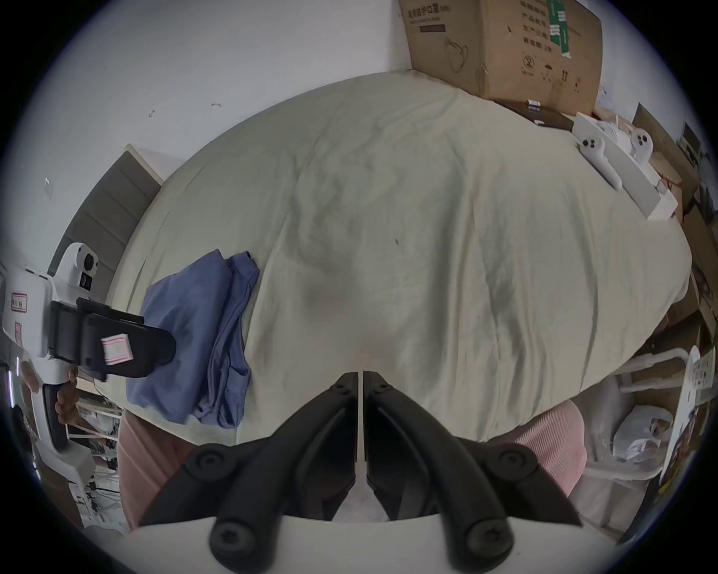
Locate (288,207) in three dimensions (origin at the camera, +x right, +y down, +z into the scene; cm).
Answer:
(-9.1, -10.4, 25.3)

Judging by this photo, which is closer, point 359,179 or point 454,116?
point 359,179

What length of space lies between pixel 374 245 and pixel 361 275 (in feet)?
0.108

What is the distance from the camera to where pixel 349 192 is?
23.8 cm

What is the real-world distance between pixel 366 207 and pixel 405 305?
119mm

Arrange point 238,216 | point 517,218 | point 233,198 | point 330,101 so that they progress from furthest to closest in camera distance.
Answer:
point 330,101
point 233,198
point 238,216
point 517,218

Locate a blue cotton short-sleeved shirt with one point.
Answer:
(195,333)

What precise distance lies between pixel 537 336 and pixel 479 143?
27.8cm

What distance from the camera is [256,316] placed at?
0.631ft

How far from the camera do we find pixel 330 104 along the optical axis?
446 millimetres

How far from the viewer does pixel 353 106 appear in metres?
0.396

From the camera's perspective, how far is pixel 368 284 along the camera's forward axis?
0.591 ft

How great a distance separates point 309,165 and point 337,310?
24.6cm

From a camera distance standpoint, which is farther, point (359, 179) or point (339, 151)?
point (339, 151)

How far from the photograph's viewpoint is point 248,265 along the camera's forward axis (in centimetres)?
21.6

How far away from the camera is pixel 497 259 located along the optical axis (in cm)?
15.9

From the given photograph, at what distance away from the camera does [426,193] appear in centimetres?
21.0

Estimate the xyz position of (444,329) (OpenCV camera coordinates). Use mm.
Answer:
(64, 31, 148)
